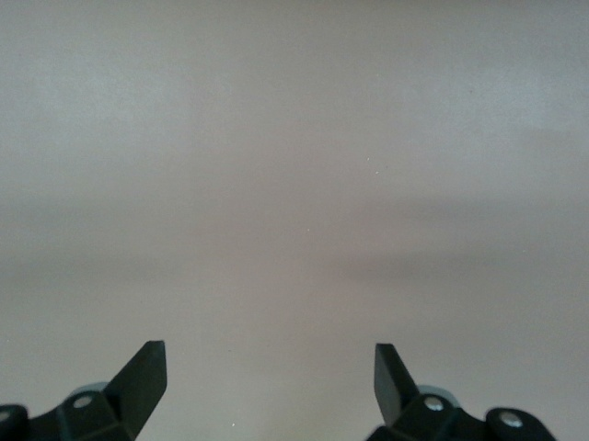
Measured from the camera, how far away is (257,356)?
562 millimetres

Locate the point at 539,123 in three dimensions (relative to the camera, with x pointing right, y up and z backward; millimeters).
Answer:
(340, 138, -493)

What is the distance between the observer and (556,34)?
468 mm

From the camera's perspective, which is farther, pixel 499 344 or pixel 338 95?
pixel 499 344

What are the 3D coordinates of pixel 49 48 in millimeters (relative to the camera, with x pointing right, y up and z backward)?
(-318, 224, -453)

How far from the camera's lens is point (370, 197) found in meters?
0.510

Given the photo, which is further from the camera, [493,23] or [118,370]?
[118,370]

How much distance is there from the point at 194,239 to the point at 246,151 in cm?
14.8

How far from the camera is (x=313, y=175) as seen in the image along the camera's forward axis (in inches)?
19.69

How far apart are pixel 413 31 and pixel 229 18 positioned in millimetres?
239

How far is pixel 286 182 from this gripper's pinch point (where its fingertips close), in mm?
357

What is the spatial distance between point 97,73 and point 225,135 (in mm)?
184

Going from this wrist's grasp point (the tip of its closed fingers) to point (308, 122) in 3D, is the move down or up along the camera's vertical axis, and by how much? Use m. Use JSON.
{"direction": "up", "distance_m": 0.195}

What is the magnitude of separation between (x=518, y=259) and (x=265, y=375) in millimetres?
433

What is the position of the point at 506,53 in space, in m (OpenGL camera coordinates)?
(0.280, 0.225, -0.471)

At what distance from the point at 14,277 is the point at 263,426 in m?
0.452

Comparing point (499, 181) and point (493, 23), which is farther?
point (499, 181)

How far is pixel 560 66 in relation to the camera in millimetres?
477

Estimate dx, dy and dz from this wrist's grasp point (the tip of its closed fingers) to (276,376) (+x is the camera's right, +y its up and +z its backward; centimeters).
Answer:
(-2.2, -18.9, -40.8)

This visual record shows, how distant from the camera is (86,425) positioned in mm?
95

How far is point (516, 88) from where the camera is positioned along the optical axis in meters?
0.482

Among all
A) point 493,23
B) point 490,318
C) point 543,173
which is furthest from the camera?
point 490,318

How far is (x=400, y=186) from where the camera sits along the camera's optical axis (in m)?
0.508

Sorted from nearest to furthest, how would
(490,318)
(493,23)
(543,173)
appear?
(493,23), (543,173), (490,318)

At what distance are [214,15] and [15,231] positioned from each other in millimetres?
412

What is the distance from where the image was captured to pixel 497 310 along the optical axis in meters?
0.557

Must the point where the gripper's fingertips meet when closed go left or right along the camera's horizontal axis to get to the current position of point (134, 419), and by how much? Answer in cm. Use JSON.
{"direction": "left", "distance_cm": 4.5}
